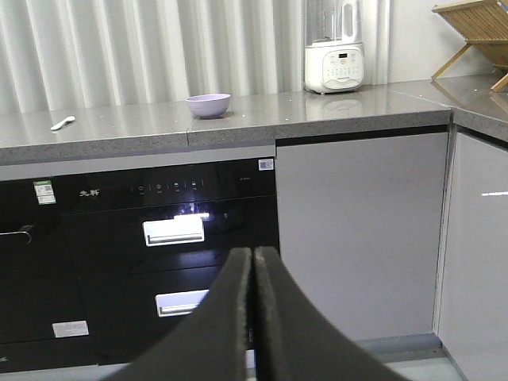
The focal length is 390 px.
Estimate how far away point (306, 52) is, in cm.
149.2
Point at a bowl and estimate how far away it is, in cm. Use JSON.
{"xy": [209, 104], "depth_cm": 112.8}
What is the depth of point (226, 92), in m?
1.650
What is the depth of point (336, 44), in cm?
140.4
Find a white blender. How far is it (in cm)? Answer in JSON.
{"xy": [334, 48], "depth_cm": 138.8}
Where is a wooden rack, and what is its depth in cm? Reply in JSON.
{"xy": [476, 32], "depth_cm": 141.2}
